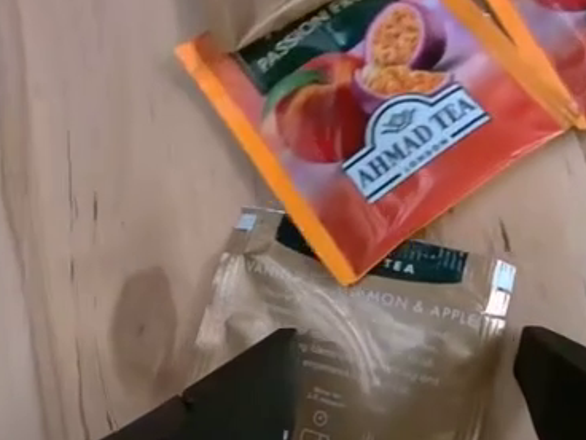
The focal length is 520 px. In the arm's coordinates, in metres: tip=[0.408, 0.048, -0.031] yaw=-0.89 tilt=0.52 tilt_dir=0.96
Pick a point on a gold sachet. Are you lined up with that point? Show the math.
Gold sachet: pixel (370, 377)
Going straight down, the gripper lands at: (421, 346)
Gap right in the picture ≈ -0.010 m
Gap up in the picture ≈ -0.006 m
Picture right, in the arm's axes = (cos(yaw), sin(yaw)) = (cos(-0.89), sin(-0.89)) = (0.629, -0.777)
Picture up, in the arm's axes = (-sin(yaw), cos(yaw)) = (0.777, 0.629)
Move = gap right × picture right + gap up × picture up = -0.010 × (0.629, -0.777) + (-0.006) × (0.777, 0.629) = (-0.011, 0.004) m
Goal = tip + move = (0.408, 0.048) + (-0.011, 0.004) = (0.397, 0.052) m
Distance to move = √((-0.011)² + 0.004²) = 0.012 m
Lined up (within 0.02 m)? 0.012 < 0.02, so yes
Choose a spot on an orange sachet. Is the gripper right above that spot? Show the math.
Orange sachet: pixel (378, 115)
Going straight down, the gripper lands at: (421, 346)
Gap right in the picture ≈ -0.009 m
Gap up in the picture ≈ 0.051 m
Picture right, in the arm's axes = (cos(yaw), sin(yaw)) = (cos(-0.89), sin(-0.89)) = (0.629, -0.777)
Picture up, in the arm's axes = (-sin(yaw), cos(yaw)) = (0.777, 0.629)
Move = gap right × picture right + gap up × picture up = -0.009 × (0.629, -0.777) + 0.051 × (0.777, 0.629) = (0.034, 0.039) m
Goal = tip + move = (0.408, 0.048) + (0.034, 0.039) = (0.442, 0.087) m
Distance to move = √(0.034² + 0.039²) = 0.052 m
Lined up (within 0.02 m)? 0.052 ≥ 0.02, so no
